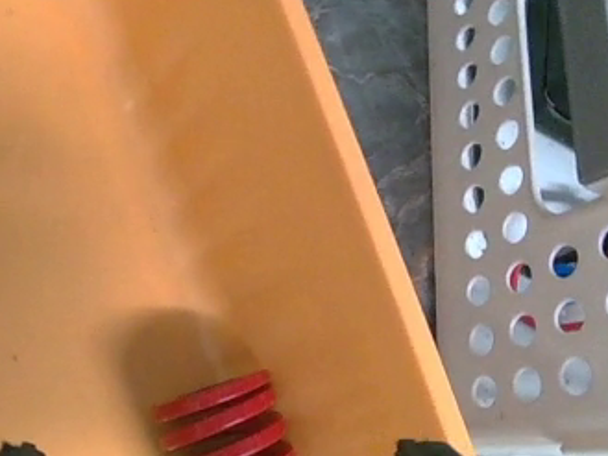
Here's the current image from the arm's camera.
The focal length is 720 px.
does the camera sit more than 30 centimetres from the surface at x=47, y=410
nope

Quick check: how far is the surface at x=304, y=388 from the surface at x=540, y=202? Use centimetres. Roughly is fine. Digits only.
8

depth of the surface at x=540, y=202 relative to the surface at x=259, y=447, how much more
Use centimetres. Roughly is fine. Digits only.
4

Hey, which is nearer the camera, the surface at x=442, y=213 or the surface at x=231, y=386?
surface at x=231, y=386

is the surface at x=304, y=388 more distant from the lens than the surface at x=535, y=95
nope

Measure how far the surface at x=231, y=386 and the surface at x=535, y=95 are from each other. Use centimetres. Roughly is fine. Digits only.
18

